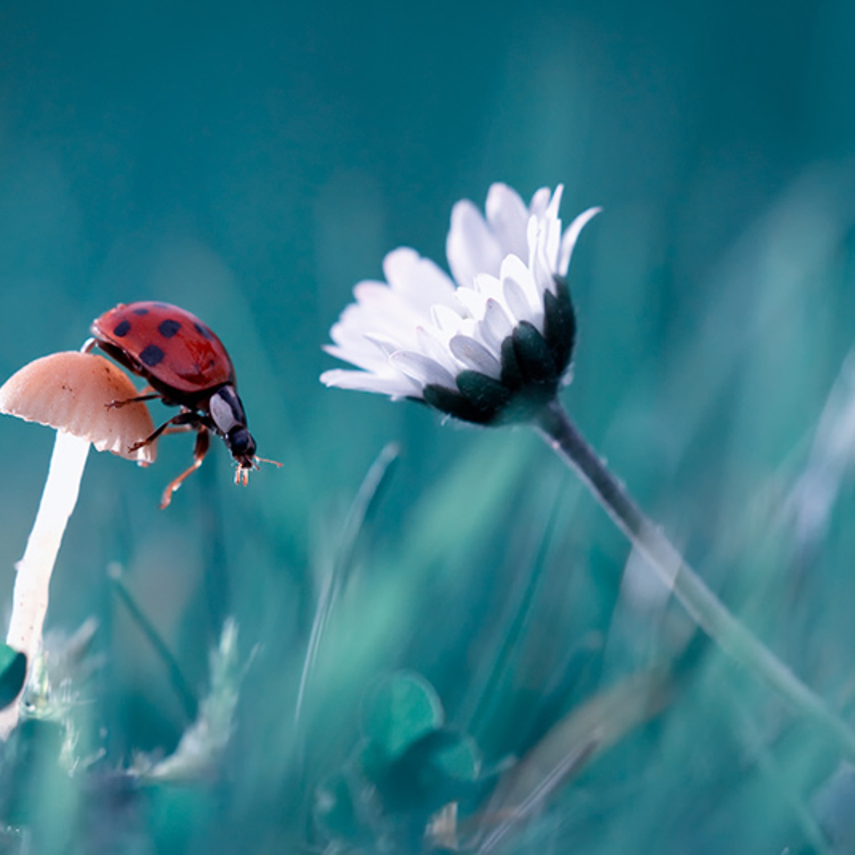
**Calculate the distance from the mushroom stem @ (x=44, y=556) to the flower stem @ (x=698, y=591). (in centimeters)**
3 cm.

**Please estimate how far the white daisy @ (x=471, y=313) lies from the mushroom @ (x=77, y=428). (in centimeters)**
2 cm.

